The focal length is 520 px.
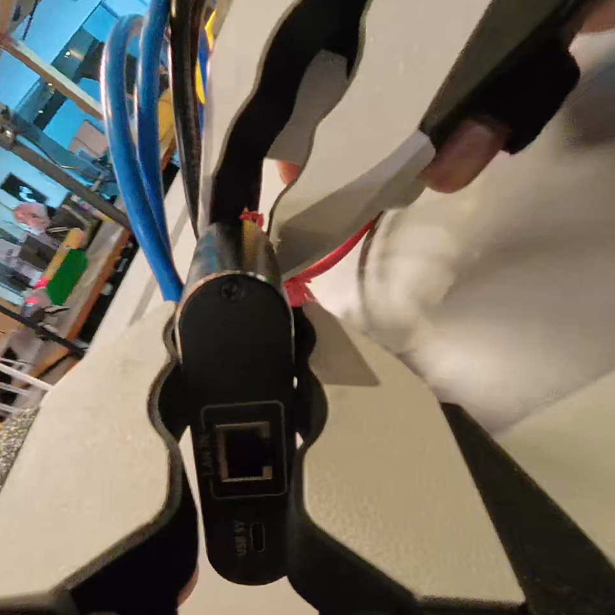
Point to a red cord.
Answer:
(329,262)

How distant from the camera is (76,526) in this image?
0.065m

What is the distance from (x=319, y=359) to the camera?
0.346 feet

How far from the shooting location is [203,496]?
0.354ft

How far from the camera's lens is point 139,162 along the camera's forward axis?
142 mm

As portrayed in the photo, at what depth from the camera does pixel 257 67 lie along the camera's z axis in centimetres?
14.1

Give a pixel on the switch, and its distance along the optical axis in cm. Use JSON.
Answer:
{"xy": [238, 409], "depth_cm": 10.2}

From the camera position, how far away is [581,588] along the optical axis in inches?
2.61

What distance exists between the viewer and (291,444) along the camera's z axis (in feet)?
0.351

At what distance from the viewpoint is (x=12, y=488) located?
0.226 ft

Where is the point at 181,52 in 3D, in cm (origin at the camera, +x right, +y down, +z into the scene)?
(-4.0, -7.6, 16.0)

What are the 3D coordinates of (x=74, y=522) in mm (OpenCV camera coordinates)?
(-33, 30, 65)
